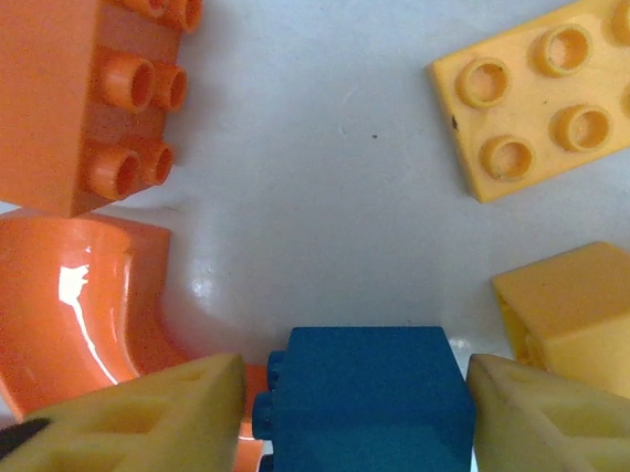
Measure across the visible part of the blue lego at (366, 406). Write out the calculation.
Real size ≈ 4.1 cm
Endpoints: (254, 406), (473, 406)
Size in the image = 473 − 254 = 219 px
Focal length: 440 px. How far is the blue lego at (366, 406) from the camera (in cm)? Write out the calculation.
Distance = focal length × real size ÷ size in the image = 440 × 4.1 ÷ 219 = 8.2 cm
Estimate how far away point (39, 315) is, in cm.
9.4
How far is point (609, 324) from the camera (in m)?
0.077
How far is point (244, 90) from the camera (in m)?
0.096
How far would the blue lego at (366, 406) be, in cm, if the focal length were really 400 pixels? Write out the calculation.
Distance = focal length × real size ÷ size in the image = 400 × 4.1 ÷ 219 = 7.5 cm
